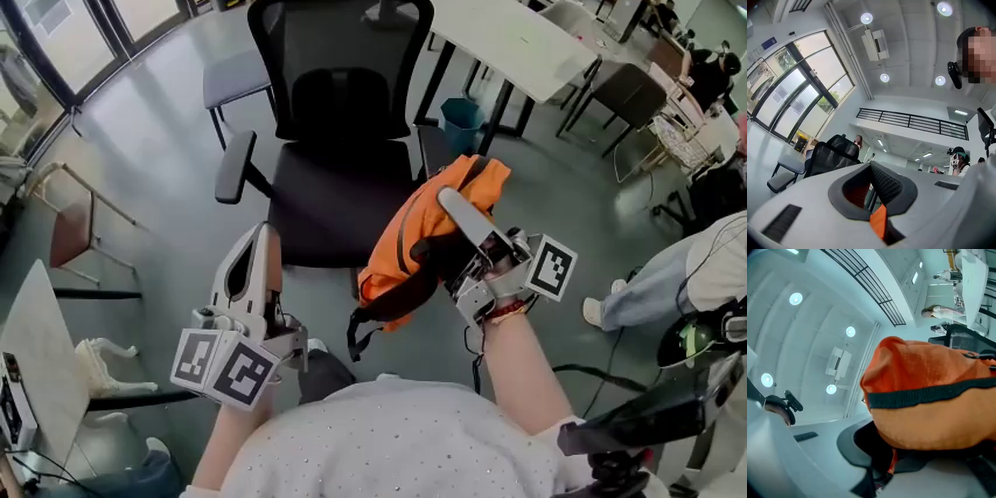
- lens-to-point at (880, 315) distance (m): 3.70
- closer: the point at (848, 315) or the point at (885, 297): point at (885, 297)
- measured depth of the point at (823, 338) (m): 4.09
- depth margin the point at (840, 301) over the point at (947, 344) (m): 2.97
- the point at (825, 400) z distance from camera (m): 5.01
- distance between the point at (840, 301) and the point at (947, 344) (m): 5.15
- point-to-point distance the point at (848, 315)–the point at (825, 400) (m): 5.57
